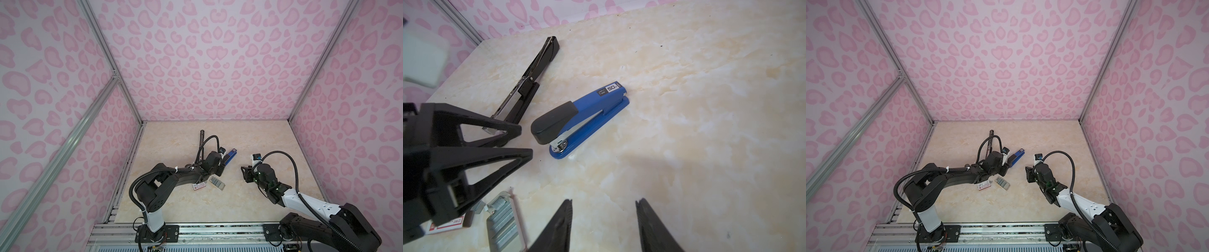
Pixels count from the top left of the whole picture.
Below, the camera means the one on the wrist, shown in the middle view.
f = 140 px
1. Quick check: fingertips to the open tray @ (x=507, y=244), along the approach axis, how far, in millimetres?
39mm.
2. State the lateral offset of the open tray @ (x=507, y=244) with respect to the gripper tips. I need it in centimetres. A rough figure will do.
Left by 12cm.
